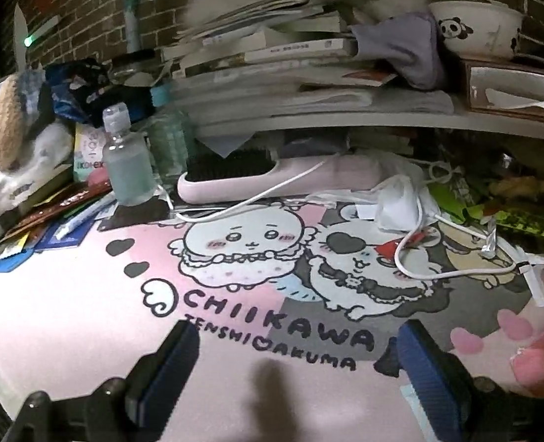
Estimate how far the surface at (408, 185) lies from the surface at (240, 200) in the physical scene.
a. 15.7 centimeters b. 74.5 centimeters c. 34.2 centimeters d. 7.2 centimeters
a
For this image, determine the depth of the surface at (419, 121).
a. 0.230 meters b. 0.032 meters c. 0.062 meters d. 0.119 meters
a
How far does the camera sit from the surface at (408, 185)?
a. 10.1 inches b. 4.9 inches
a
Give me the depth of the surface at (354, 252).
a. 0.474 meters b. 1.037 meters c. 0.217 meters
c
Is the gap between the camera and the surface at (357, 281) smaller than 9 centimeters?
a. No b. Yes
a
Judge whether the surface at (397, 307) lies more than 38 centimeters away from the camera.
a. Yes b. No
b
